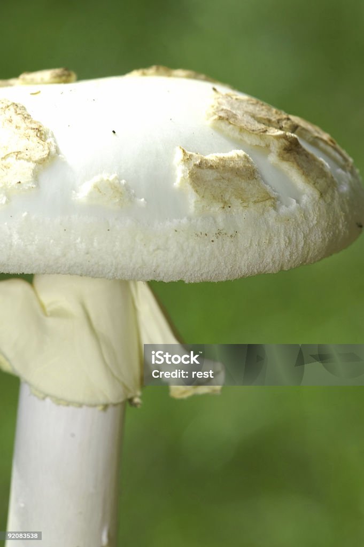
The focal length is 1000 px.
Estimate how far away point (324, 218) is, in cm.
13.6
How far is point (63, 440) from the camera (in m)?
0.154
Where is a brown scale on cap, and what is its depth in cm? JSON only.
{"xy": [278, 139], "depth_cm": 13.5}
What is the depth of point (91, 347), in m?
0.149
